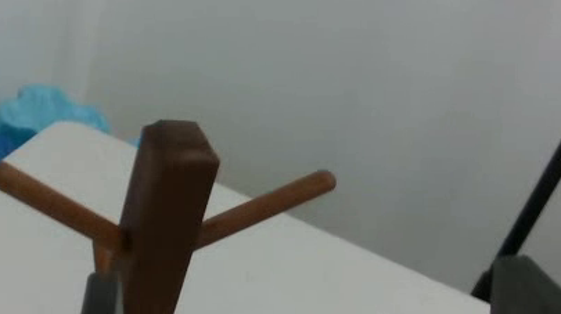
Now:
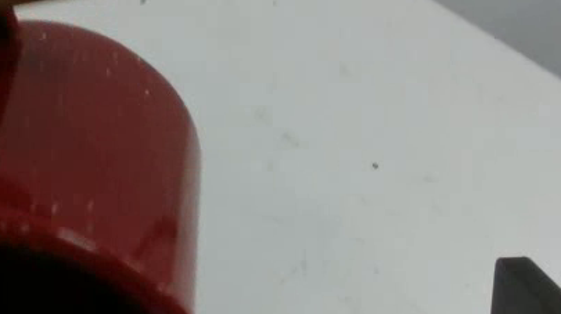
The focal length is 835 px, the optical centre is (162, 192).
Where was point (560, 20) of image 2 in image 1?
[447, 192]
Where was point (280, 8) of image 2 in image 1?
[252, 282]
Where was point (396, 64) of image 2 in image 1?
[337, 306]
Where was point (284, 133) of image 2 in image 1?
out of view
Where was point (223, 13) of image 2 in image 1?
[217, 297]
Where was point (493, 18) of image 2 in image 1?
[398, 197]
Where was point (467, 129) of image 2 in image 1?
out of view
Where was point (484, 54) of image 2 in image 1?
[393, 281]
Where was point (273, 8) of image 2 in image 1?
[248, 283]
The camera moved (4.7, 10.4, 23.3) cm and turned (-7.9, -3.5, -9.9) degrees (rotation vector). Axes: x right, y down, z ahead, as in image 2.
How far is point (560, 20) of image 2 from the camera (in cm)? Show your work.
Same point in image 1: (447, 192)
Lens distortion: too large to triangulate
Depth ≈ 93.3 cm
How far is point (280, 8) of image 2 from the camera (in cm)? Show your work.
Same point in image 1: (252, 282)
Lens distortion: small
Corrected for the turn = (252, 282) rotated by (7.9, 3.5, 9.9) degrees = (296, 186)
Parallax in y = 186 - 8 = 178 px
Pixels from centre = 186 - 192 = -6 px
Depth = (focal length · move down - pixels from centre · move ahead) / parallax = (835 · 10.4 - (-6) · 23.3) / 178 = (8684 - (-139.8)) / 178 = 8823.8 / 178 = 49.6 cm
